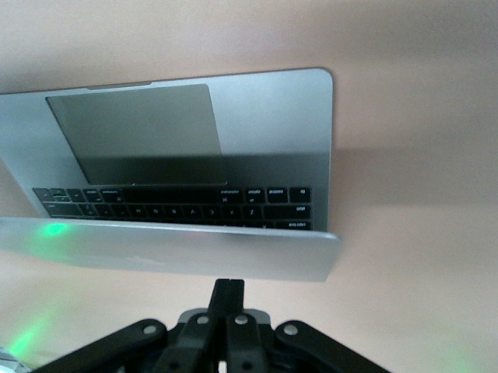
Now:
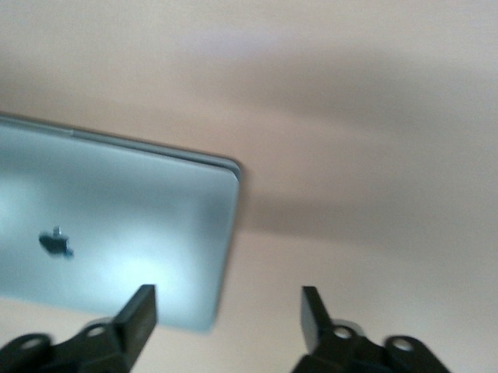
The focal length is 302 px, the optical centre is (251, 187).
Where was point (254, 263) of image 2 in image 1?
[363, 192]
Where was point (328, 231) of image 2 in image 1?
[452, 133]
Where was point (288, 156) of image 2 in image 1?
[386, 46]
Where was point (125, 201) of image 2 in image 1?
[214, 148]
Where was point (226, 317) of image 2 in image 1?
[339, 262]
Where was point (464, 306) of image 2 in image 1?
out of view
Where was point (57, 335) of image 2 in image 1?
[178, 302]
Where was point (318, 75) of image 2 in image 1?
out of view
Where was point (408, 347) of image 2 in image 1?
on the gripper
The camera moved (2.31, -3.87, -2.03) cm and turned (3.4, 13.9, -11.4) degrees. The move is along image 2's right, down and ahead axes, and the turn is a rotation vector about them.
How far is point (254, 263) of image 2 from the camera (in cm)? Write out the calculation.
In image 1: (363, 192)
Lens distortion: small
Without the rotation = (363, 192) rotated by (-3.4, -13.9, 11.4) degrees = (281, 223)
Parallax in y = 223 - 263 = -40 px
Pixels from centre = 223 - 187 = 36 px
Depth = (focal length * move down - pixels from centre * move ahead) / parallax = (302 * (-3.87) - 36 * (-2.03)) / (-40) = (-1168.74 - (-73.08)) / (-40) = -1095.66 / (-40) = 27.4 cm
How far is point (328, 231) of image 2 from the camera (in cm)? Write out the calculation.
In image 1: (452, 133)
Lens distortion: small
Without the rotation = (452, 133) rotated by (-3.4, -13.9, 11.4) degrees = (363, 186)
Parallax in y = 186 - 231 = -45 px
Pixels from centre = 186 - 187 = -1 px
Depth = (focal length * move down - pixels from centre * move ahead) / parallax = (302 * (-3.87) - (-1) * (-2.03)) / (-45) = (-1168.74 - 2.03) / (-45) = -1170.77 / (-45) = 26.0 cm
